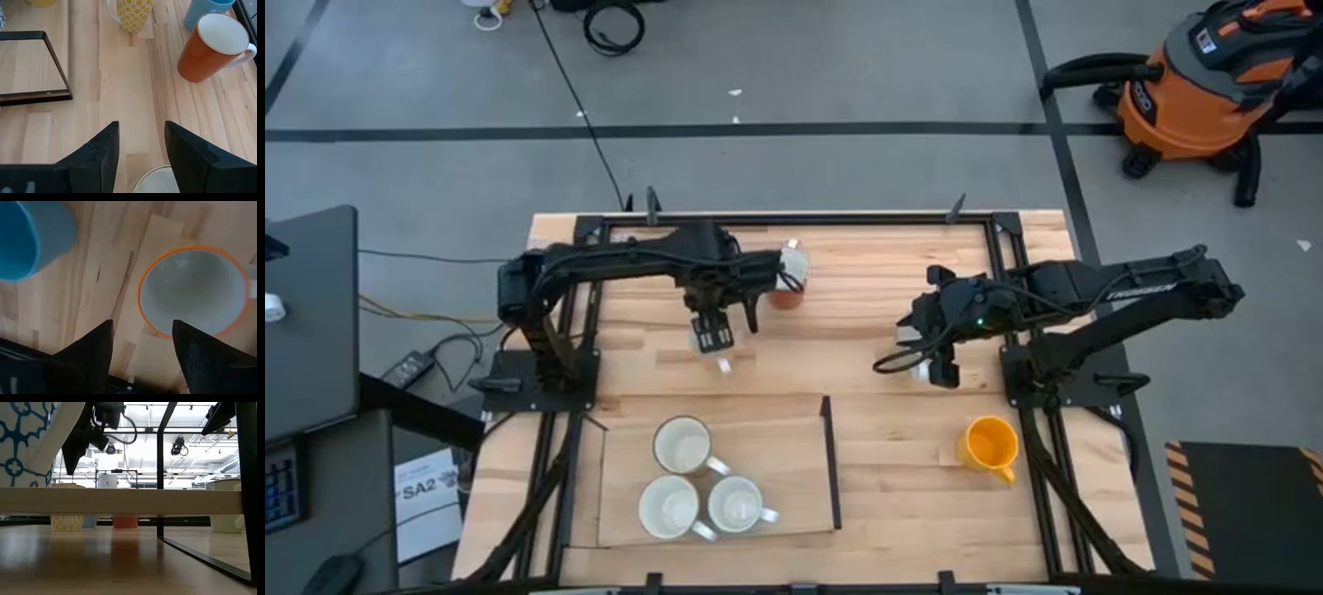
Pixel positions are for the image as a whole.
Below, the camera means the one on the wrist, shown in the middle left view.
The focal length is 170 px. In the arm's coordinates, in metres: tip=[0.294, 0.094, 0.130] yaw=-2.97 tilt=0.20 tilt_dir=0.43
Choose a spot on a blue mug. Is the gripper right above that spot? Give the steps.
Blue mug: at (6, 233)
Where the gripper would land: (158, 273)
Gap right in the image ~ -0.175 m
Gap up in the image ~ 0.053 m
Image right, in the arm's axes = (cos(yaw), sin(yaw)) = (cos(-2.97), sin(-2.97)) = (-0.985, -0.171)
Image up, in the arm's axes = (-sin(yaw), cos(yaw)) = (0.171, -0.985)
Move = gap right * image right + gap up * image up = -0.175 * (-0.985, -0.171) + 0.053 * (0.171, -0.985) = (0.181, -0.022) m
New position = tip + move = (0.294, 0.094) + (0.181, -0.022) = (0.475, 0.072) m
Length of the move = sqrt(0.181**2 + (-0.022)**2) = 0.182 m
Lined up (within 0.02 m)? 0.182 >= 0.02, so no
